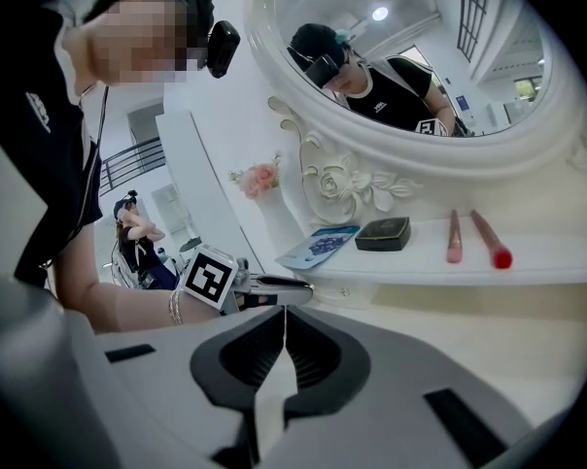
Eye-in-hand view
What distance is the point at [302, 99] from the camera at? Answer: I'd say 7.9 inches.
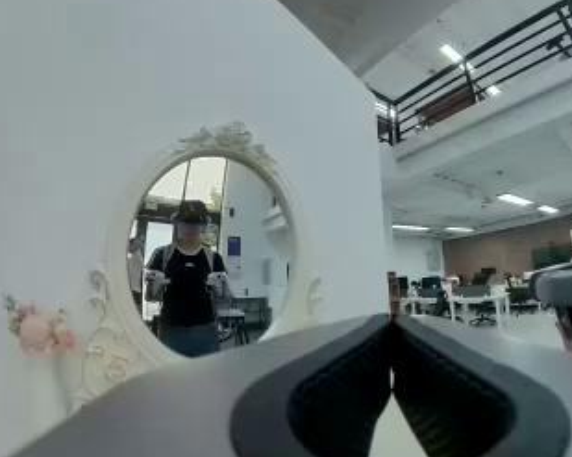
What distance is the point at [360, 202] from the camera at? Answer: I'd say 41.9 inches.
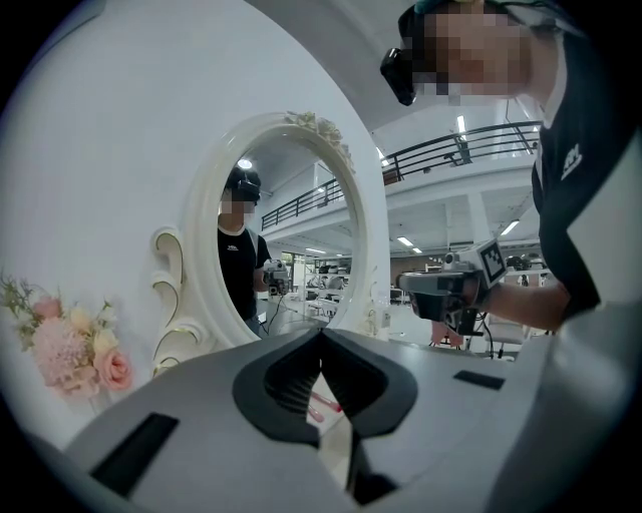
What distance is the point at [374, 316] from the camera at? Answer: I'd say 19.3 inches.
